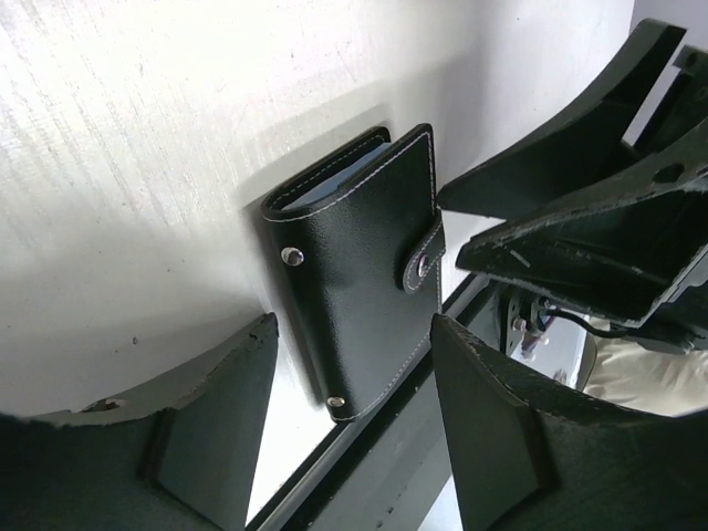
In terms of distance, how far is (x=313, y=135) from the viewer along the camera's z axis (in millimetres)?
144

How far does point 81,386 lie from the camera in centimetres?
10.4

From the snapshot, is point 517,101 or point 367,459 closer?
point 367,459

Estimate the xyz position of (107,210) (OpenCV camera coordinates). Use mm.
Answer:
(-57, -14, 99)

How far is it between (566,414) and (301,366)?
0.12 m

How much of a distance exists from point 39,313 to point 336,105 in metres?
0.11

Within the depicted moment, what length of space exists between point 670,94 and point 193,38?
7.78 inches

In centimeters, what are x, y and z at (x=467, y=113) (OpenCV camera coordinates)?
(5.8, -8.3, 22.7)

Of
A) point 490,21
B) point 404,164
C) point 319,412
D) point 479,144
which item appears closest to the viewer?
point 404,164

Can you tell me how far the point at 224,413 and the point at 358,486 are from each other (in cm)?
16.8

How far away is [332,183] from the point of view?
144mm

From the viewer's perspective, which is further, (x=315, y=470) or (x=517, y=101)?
(x=517, y=101)

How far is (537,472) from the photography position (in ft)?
0.20

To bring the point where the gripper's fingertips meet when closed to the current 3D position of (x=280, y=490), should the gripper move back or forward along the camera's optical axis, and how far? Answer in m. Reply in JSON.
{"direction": "forward", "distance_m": 0.032}

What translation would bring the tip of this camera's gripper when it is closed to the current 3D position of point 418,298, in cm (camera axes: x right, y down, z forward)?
(3.0, -0.5, 4.8)

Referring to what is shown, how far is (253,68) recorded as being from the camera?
0.12 meters

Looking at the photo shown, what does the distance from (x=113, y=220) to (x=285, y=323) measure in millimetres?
71

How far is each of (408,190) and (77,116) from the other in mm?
109

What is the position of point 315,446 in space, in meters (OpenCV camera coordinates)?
(-0.018, 0.078, 0.193)

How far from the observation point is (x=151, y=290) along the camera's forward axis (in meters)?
0.11

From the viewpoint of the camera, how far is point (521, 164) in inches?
8.26

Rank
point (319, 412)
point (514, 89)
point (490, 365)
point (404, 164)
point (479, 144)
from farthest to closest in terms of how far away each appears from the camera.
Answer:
1. point (514, 89)
2. point (479, 144)
3. point (319, 412)
4. point (404, 164)
5. point (490, 365)

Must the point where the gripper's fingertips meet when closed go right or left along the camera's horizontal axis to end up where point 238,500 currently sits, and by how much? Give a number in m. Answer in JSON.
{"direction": "left", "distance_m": 0.026}

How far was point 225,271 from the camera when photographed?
0.426ft

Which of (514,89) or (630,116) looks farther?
(514,89)

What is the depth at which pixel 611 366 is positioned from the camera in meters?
1.69

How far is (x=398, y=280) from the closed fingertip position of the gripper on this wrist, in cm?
3.7
